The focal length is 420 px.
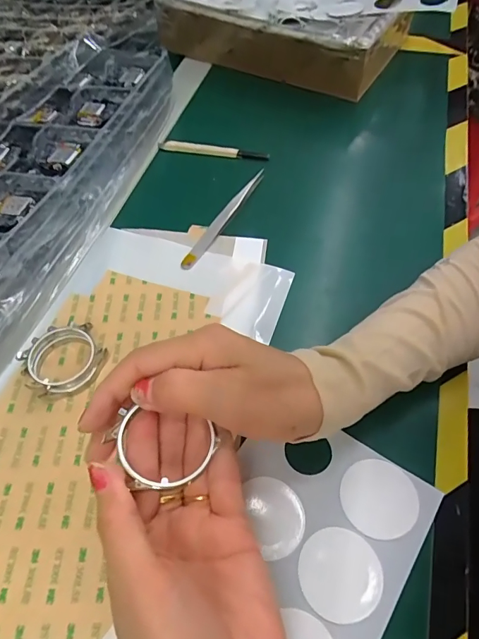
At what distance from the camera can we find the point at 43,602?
0.720 ft

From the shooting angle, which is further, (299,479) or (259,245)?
(259,245)

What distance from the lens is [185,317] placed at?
31.7cm

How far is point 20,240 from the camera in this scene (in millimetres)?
321

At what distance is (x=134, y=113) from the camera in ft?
1.394

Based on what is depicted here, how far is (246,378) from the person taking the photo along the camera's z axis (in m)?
0.193

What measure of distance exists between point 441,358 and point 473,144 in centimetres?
111.2

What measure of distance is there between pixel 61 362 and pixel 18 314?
0.155 feet

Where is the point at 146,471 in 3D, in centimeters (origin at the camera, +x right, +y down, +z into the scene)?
(-4.3, 7.0, 19.5)

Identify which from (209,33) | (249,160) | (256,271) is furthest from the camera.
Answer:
(209,33)

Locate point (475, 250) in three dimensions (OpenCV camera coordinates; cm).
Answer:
(14.7, -4.3, 26.7)

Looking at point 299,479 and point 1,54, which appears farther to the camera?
point 1,54

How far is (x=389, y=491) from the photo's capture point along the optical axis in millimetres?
245

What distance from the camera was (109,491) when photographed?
0.173 metres

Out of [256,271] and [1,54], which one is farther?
[1,54]

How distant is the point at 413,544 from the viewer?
0.750 feet

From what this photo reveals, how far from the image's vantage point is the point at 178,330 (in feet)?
1.018

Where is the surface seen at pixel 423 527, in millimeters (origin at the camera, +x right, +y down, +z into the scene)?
(101, 115, 232)

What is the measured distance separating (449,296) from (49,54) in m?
0.461

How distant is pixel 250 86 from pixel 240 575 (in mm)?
534

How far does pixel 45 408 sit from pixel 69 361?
0.036 m

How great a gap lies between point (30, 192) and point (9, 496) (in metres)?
0.239

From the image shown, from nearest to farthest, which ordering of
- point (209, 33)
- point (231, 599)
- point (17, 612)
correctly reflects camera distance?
point (231, 599) → point (17, 612) → point (209, 33)
